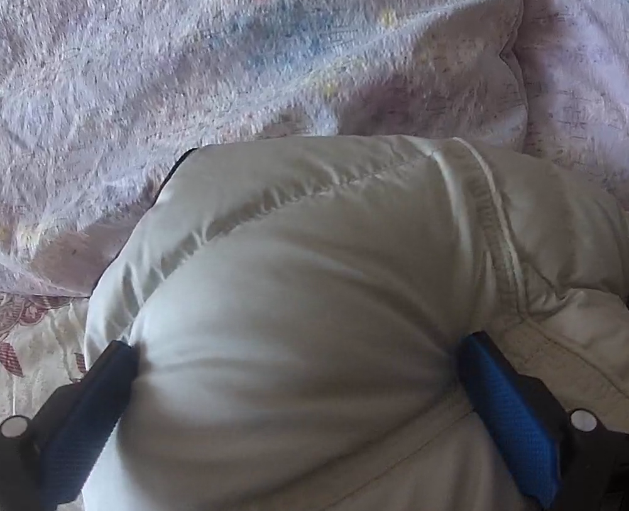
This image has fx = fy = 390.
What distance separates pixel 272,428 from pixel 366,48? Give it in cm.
16.5 cm

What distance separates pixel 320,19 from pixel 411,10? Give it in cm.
4.8 cm

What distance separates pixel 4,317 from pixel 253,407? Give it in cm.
26.3 cm

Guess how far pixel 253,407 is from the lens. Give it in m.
0.087 m

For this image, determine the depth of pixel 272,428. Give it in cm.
8.6 cm

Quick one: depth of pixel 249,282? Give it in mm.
98 mm

